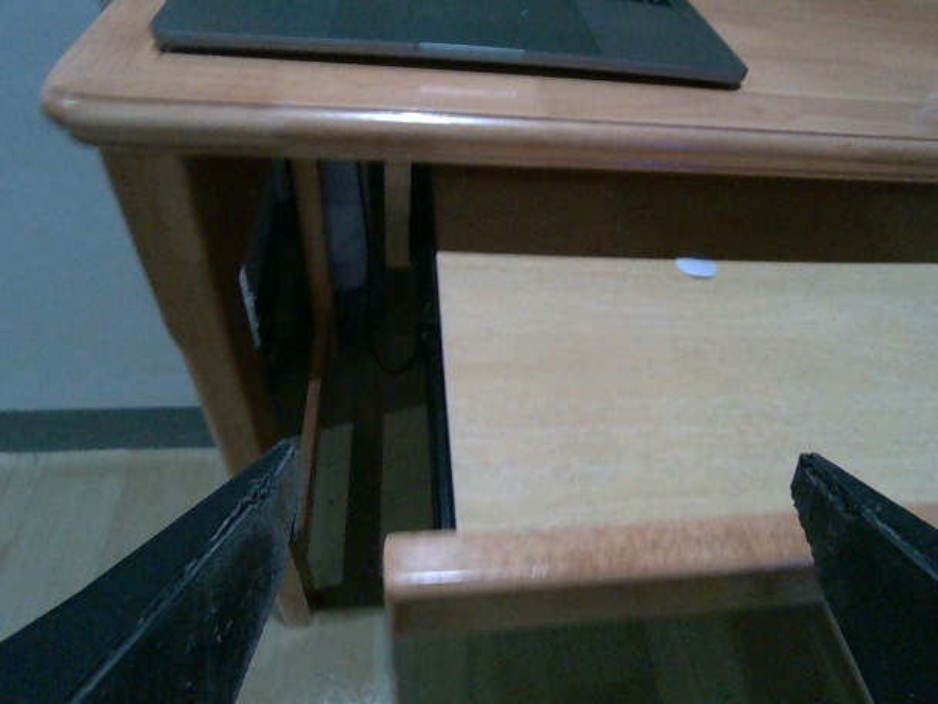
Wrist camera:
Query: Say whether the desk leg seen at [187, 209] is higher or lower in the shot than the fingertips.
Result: Higher.
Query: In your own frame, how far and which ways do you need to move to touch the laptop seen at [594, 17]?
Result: Right 50 mm, up 55 mm and forward 316 mm.
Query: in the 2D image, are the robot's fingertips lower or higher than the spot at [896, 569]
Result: Higher.
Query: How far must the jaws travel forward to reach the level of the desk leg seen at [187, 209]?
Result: 224 mm.
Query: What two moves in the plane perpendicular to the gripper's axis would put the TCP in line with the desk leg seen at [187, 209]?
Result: Left 163 mm and down 27 mm.
